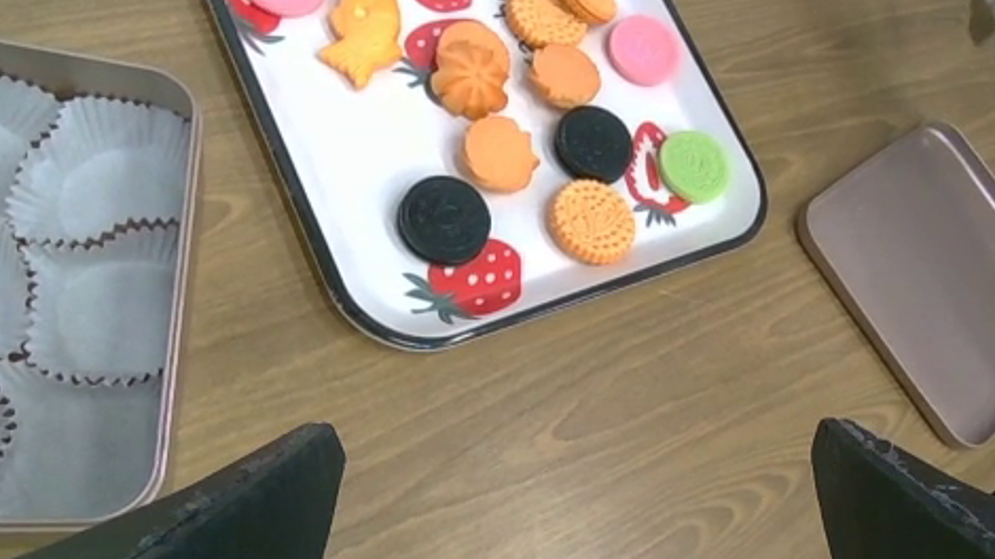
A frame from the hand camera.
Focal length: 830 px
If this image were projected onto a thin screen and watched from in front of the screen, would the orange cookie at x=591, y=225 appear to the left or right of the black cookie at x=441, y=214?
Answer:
right
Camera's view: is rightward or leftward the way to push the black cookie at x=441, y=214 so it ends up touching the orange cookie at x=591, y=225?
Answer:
rightward
